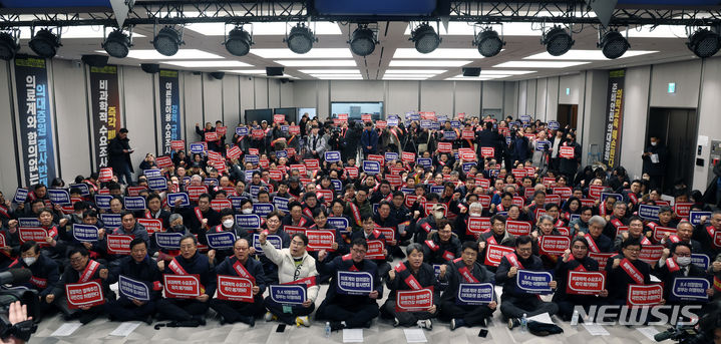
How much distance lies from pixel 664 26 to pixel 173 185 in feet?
28.1

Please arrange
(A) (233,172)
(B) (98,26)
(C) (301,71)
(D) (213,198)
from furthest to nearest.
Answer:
(C) (301,71) → (A) (233,172) → (D) (213,198) → (B) (98,26)

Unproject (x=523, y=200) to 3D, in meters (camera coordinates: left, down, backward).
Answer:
(-3.08, 0.53, -9.13)

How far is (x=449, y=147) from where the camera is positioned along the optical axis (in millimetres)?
13352

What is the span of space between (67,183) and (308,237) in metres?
8.40

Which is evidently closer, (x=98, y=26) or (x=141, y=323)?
(x=141, y=323)

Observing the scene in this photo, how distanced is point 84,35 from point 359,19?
194 inches

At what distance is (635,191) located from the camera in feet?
29.5

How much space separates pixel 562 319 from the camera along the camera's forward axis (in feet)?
18.7

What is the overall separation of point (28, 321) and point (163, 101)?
543 inches

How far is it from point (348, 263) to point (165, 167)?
8405 mm

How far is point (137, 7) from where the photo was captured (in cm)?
586

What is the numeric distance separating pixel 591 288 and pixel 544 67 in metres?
10.3

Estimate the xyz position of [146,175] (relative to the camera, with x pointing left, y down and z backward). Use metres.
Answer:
(4.68, 0.07, -10.62)

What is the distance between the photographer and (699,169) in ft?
35.9

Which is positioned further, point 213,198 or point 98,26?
point 213,198

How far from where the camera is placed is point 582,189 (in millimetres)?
10688

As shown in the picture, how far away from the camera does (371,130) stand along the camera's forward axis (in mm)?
14688

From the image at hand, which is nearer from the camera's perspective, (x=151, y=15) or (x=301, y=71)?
(x=151, y=15)

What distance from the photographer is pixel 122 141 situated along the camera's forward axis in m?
12.6

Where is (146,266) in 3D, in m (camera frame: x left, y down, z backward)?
(2.52, 1.11, -5.73)

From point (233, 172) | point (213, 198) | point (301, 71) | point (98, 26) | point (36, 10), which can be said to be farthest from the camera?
point (301, 71)

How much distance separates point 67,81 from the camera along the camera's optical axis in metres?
11.5
